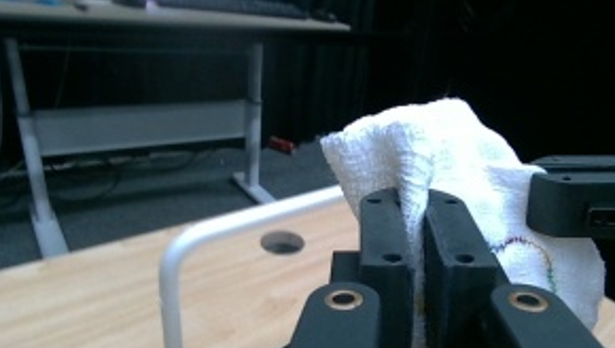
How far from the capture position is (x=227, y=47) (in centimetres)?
212.6

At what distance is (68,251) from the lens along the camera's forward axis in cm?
151.3

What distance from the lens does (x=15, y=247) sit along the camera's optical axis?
150.9 cm

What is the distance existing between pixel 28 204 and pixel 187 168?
61.0cm

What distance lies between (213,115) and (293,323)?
1484 millimetres

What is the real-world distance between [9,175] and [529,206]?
2.038 m

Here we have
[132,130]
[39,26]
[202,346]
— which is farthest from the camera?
[132,130]

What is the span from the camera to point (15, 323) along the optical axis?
1.276 ft

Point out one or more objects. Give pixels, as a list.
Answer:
- white cloth [444,153]

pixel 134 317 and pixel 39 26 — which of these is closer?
pixel 134 317

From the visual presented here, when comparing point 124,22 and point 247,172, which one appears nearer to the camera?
point 124,22

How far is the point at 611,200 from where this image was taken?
15.7cm

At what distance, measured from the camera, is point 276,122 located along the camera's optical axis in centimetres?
243.4

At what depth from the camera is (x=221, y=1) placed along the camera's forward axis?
1437 millimetres

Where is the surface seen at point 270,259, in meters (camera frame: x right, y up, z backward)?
(-0.038, -0.092, -0.493)

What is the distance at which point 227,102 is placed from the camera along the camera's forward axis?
1835 mm

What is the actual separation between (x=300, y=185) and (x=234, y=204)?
0.359 m

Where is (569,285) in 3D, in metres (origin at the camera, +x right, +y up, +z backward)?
(0.101, -0.043, -0.164)
